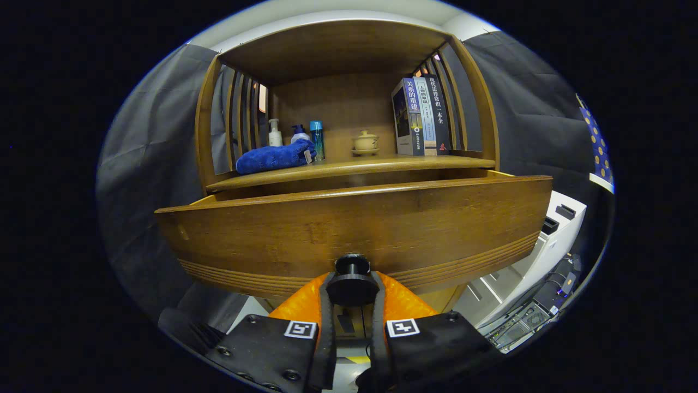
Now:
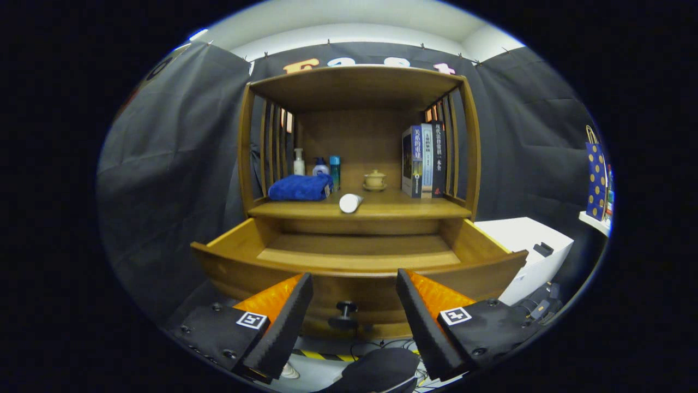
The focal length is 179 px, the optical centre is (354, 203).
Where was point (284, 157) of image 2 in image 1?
[257, 131]
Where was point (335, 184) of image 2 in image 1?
[318, 153]
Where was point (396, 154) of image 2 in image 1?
[387, 117]
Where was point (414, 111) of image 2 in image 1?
[402, 73]
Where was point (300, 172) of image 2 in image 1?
[276, 144]
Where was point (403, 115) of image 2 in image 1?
[390, 77]
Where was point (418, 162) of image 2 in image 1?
[416, 114]
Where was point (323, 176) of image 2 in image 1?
[302, 141]
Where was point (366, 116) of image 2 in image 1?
[349, 81]
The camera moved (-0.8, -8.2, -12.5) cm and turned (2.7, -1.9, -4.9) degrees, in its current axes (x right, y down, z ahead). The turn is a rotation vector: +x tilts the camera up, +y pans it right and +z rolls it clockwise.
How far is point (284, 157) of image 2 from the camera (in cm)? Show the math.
Same point in image 1: (257, 131)
Lens distortion: too large to triangulate
Estimated depth ~ 61.4 cm
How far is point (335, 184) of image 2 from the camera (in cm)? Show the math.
Same point in image 1: (318, 153)
Lens distortion: too large to triangulate
Estimated depth ~ 70.4 cm
